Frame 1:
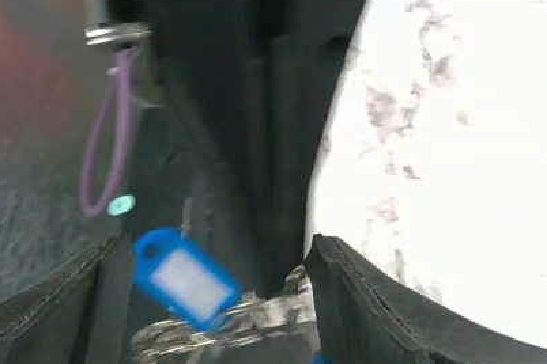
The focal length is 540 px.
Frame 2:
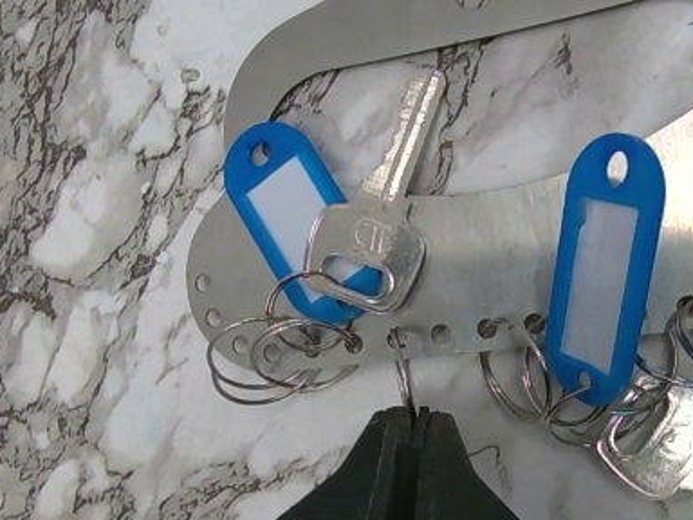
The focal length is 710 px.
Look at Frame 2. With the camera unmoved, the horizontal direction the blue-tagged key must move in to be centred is left.
